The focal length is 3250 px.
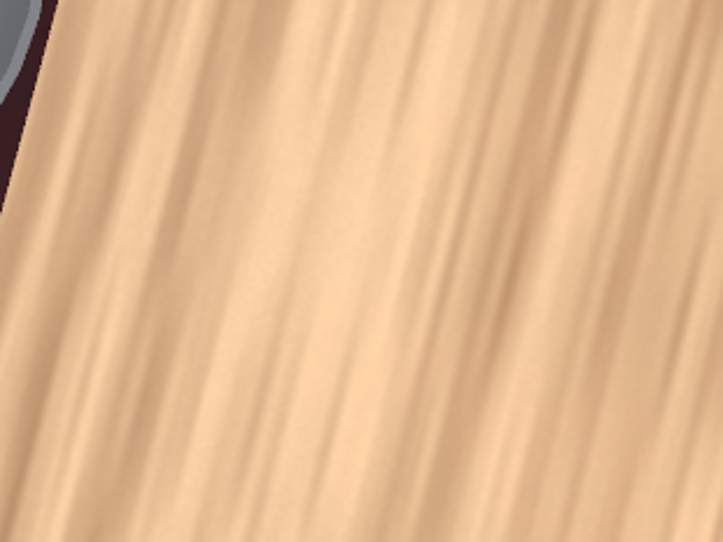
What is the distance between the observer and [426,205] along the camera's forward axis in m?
0.337

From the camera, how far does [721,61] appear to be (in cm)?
33.9

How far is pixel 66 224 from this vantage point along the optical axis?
33.5 centimetres

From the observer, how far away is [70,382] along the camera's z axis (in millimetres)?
334

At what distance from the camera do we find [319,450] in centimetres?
33.4

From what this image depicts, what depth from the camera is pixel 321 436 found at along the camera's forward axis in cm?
33.4

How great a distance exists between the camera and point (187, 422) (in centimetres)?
33.4
